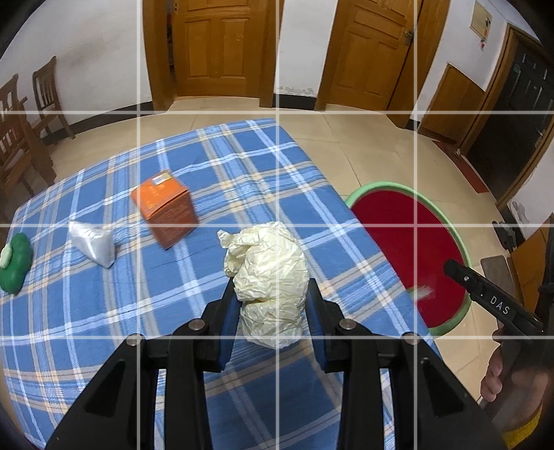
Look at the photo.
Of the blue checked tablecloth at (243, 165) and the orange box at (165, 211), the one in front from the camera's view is the orange box.
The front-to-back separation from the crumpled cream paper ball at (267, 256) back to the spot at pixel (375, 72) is 139.7 cm.
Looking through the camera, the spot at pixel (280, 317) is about 9.5 cm away.
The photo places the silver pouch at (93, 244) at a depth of 15.0 cm.
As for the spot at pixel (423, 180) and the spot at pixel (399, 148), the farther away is the spot at pixel (399, 148).
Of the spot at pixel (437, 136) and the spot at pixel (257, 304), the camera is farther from the spot at pixel (437, 136).
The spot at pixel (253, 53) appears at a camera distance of 131.6 cm.
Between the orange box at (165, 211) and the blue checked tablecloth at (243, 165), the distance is 13.2 cm.
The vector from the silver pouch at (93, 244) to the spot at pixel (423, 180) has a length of 165.9 cm.
